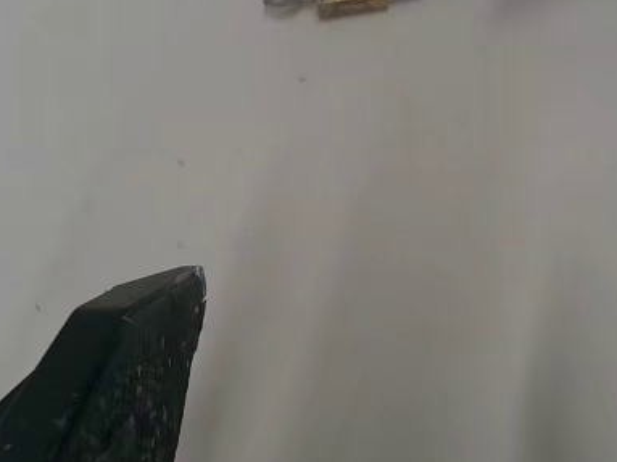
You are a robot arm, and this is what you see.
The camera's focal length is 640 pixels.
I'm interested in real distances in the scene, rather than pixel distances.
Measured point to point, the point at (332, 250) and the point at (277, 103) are 50 mm apart.
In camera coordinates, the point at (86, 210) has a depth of 180 mm.
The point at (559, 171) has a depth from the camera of 164 mm.
